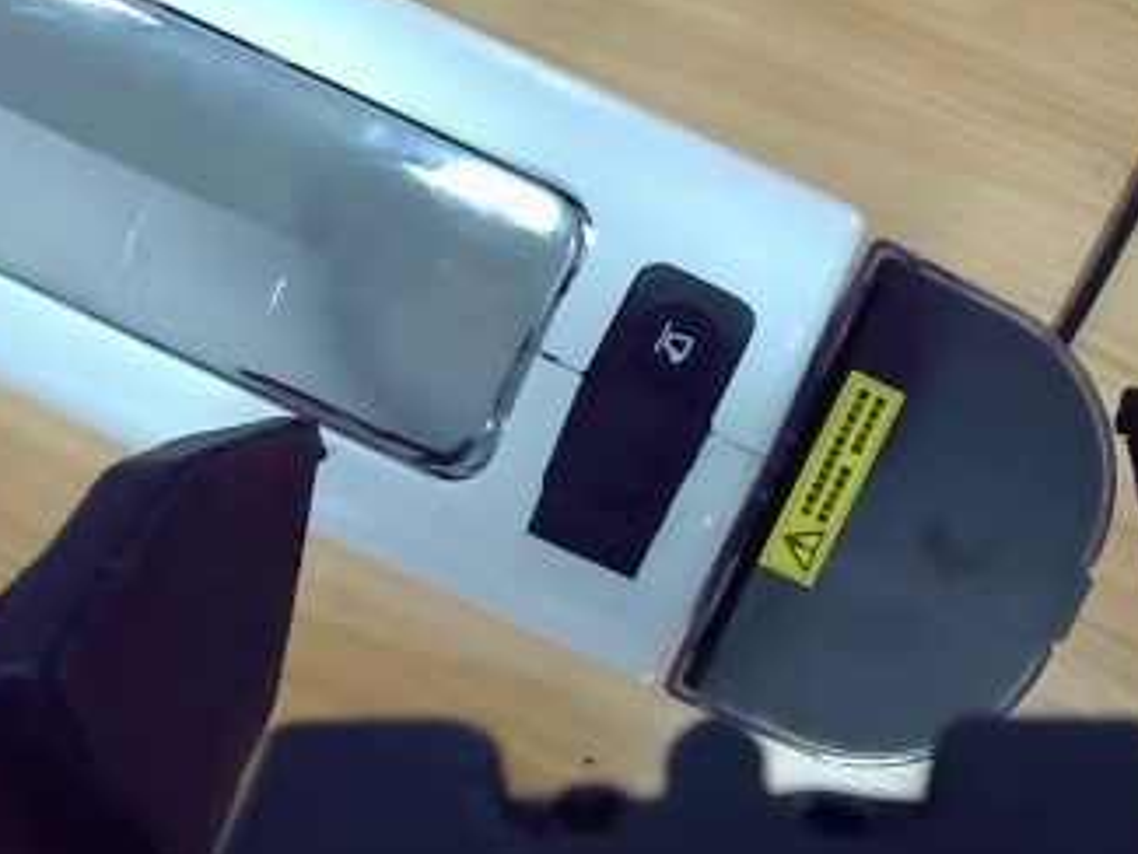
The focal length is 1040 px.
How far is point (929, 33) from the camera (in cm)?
37.8
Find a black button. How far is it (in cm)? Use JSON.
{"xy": [642, 411], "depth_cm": 16.2}
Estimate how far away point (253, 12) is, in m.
0.171
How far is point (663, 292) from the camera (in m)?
0.163
